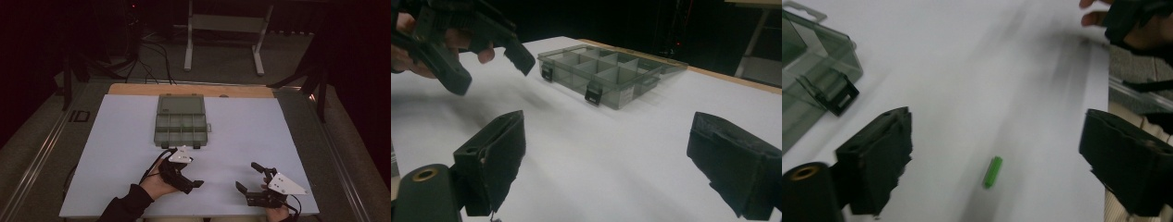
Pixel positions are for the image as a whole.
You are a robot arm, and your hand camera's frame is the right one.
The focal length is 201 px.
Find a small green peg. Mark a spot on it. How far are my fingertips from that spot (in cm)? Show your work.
Where the fingertips would meet: pixel (994, 124), depth ≈ 11.4 cm
Small green peg: pixel (992, 171), depth ≈ 15.6 cm
Forward = object depth − fingertip depth = 15.6 − 11.4 = 4.2 cm
Right of the fingertips ≈ 0.2 cm
Down from the fingertips ≈ 4.0 cm
Straight-line distance = √(forward² + right² + down²) = √(4.2² + 0.2² + 4.0²) = 5.8 cm
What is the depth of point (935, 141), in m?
0.17
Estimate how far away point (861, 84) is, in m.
0.18
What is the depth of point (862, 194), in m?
0.06
